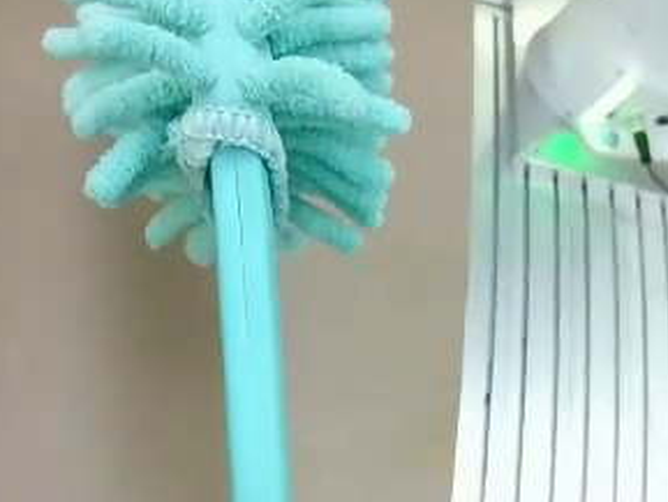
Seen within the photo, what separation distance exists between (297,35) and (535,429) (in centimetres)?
56.0

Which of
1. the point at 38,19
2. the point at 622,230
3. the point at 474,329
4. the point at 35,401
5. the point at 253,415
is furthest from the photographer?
the point at 622,230

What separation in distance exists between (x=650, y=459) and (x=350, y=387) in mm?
339

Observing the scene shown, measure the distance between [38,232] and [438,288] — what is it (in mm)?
251

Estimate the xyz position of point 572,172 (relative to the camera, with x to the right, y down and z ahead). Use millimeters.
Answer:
(228, -79, 781)

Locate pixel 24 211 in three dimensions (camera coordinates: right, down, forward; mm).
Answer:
(-189, -28, 491)

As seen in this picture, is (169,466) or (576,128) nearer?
(169,466)

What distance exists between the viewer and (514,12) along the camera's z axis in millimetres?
851

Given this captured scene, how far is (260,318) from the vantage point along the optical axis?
0.445 ft

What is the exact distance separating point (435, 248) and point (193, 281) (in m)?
0.158

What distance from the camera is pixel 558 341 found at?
2.296 feet

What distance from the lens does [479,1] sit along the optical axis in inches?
33.54

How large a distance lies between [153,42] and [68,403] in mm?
344

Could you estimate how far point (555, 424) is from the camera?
0.666 metres

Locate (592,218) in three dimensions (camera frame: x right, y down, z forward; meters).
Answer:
(0.243, -0.035, 0.765)

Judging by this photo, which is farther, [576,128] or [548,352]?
[576,128]

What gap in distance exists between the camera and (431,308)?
52.2 centimetres

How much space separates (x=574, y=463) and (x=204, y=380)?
1.130ft

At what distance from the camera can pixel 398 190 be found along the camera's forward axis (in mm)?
554

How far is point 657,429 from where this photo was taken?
2.259ft

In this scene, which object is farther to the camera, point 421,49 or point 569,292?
point 569,292

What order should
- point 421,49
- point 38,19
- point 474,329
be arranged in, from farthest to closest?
point 474,329
point 421,49
point 38,19

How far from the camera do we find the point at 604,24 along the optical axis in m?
0.702
